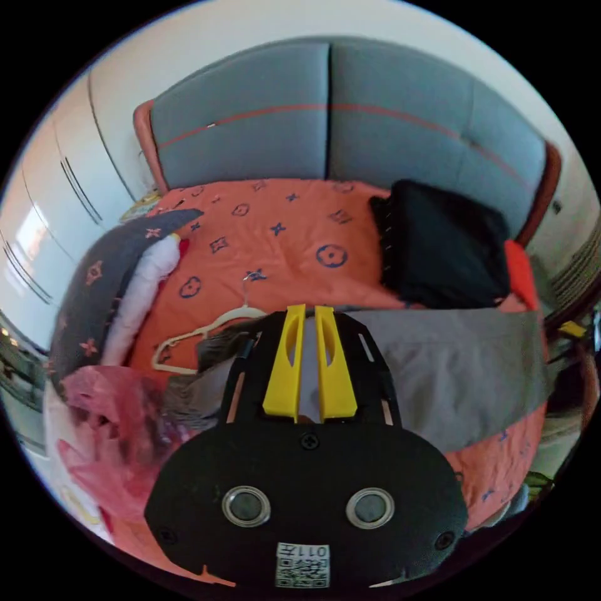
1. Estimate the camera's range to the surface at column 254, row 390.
2.6 inches
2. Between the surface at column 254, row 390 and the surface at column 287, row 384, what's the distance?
0.6 inches
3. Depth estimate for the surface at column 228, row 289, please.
15.1 inches
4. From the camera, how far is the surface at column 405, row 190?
13.8 inches
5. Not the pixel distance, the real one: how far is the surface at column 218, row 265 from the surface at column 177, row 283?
5.2 inches
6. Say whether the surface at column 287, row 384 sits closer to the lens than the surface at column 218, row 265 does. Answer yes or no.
yes
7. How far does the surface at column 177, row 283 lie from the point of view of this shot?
16.2 inches
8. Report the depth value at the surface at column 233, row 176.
25.3 inches
